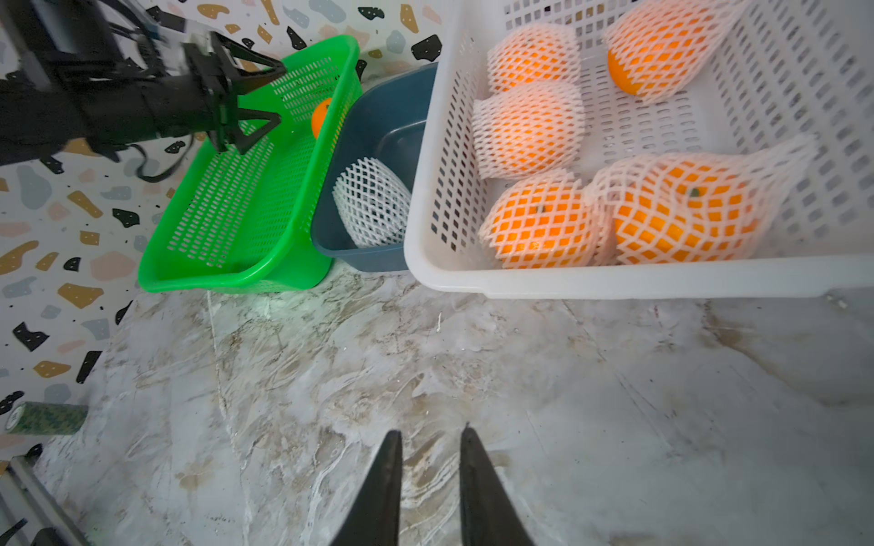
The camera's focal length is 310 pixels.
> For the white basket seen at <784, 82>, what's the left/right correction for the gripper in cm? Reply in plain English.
Best guess: 23.5 cm to the right.
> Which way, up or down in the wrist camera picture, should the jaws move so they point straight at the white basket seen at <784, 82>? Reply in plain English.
Up, in the image.
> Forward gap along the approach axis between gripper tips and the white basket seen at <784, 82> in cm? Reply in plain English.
Close to 17.5 cm.
